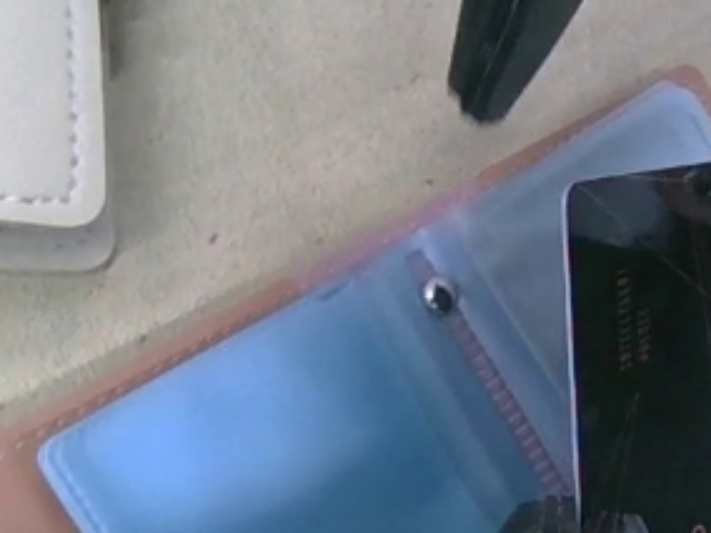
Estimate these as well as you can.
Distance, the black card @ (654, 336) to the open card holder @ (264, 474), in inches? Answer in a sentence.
distance from the black card @ (654, 336) to the open card holder @ (264, 474) is roughly 2.4 inches

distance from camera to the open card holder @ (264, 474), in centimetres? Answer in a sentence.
From the viewpoint of this photo, the open card holder @ (264, 474) is 16.9 centimetres away.

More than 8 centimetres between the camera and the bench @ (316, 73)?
Yes.

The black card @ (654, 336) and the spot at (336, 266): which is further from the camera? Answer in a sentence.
Seen from the camera, of the black card @ (654, 336) and the spot at (336, 266) the further one is the spot at (336, 266).

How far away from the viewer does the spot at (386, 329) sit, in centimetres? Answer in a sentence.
From the viewpoint of this photo, the spot at (386, 329) is 18.3 centimetres away.

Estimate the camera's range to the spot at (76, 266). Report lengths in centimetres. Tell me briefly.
The spot at (76, 266) is at a depth of 17.6 centimetres.

